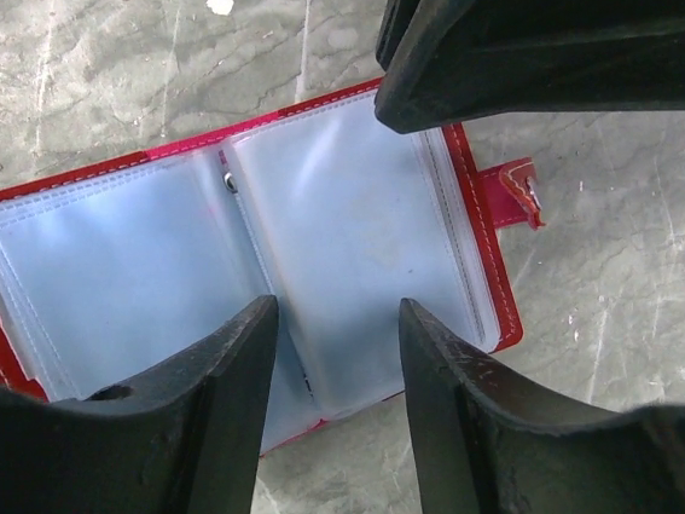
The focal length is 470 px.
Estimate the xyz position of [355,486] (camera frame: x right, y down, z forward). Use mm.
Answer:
(5, 83, 172)

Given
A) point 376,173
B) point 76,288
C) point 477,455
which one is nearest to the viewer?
point 477,455

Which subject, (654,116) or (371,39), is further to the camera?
(654,116)

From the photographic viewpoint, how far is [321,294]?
14.9cm

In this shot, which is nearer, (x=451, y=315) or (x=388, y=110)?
(x=388, y=110)

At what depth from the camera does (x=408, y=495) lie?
0.176 metres

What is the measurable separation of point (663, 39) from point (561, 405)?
0.060 m

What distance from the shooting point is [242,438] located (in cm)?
10.4

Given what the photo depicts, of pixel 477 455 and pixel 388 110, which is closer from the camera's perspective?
pixel 477 455

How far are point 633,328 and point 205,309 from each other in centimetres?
16.4

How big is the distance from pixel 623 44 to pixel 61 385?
0.151 m

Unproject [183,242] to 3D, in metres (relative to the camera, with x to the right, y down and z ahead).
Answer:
(-0.047, -0.004, 0.139)

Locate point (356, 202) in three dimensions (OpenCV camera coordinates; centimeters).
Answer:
(0.4, -1.7, 14.8)

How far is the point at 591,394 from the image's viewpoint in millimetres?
187

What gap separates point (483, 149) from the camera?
0.167m

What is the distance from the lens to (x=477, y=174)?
16.4cm

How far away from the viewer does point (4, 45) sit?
0.136m

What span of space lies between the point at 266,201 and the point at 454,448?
0.091 metres

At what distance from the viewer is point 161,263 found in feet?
0.450

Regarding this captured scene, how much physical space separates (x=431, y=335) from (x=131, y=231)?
88 millimetres

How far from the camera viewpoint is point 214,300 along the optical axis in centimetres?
14.4

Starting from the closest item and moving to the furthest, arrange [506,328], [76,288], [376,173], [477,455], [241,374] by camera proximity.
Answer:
[477,455] → [241,374] → [76,288] → [376,173] → [506,328]

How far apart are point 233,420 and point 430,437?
0.135 ft
